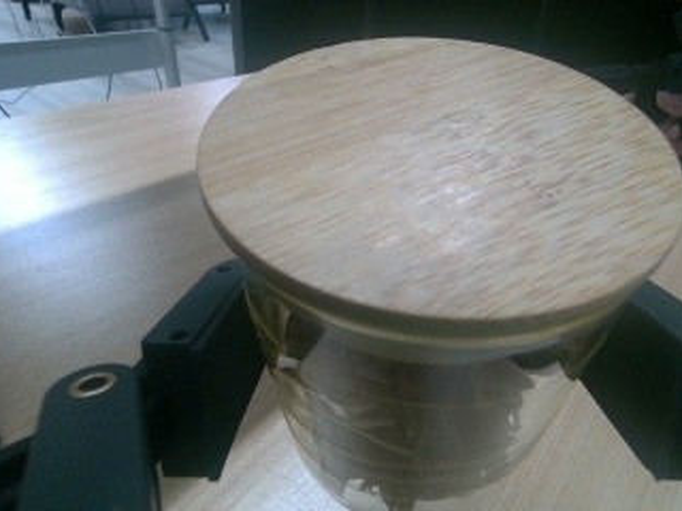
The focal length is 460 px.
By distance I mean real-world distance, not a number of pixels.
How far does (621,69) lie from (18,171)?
49.2 centimetres

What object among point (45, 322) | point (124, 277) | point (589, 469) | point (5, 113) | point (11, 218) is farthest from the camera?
point (5, 113)

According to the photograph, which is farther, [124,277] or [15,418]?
[124,277]

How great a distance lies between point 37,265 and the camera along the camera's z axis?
27.6 centimetres

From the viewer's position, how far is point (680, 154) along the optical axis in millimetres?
396

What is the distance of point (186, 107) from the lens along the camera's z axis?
501mm

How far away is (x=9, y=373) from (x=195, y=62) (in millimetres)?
3289

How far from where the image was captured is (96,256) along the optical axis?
284 millimetres

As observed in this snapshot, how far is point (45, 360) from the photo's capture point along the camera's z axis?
8.71 inches

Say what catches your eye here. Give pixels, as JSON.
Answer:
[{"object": "glass jar", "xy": [427, 416]}]

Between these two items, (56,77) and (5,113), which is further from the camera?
(5,113)

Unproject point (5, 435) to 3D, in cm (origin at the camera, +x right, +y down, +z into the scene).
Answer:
(-13.2, 7.1, 19.0)

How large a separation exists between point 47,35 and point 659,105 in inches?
146.86

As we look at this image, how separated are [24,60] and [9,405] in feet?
6.170

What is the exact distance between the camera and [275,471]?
18.1 cm

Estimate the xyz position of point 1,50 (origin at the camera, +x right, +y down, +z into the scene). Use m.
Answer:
(-1.113, -0.677, 1.590)

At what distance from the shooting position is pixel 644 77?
361mm

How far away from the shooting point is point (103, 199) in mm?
339
